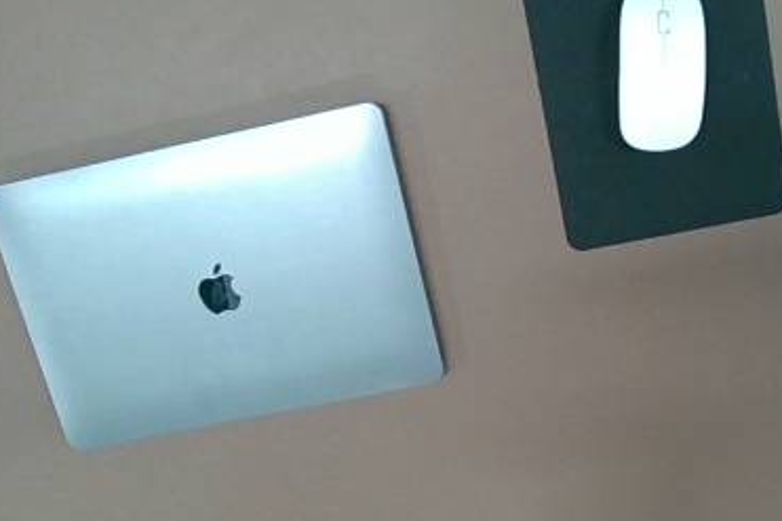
Q1. Select the object that is smaller in real life: the silver laptop at pixel 222,279 or the mouse at pixel 662,22. Answer in JSON.
A1. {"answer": "mouse"}

Q2. To get the silver laptop at pixel 222,279 to the mouse at pixel 662,22, which way does it have to go in the frame: down or up? Answer in JSON.
A2. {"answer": "up"}

Q3. left or right: which way does the silver laptop at pixel 222,279 go to reach the mouse at pixel 662,22? Answer in JSON.
A3. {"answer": "right"}

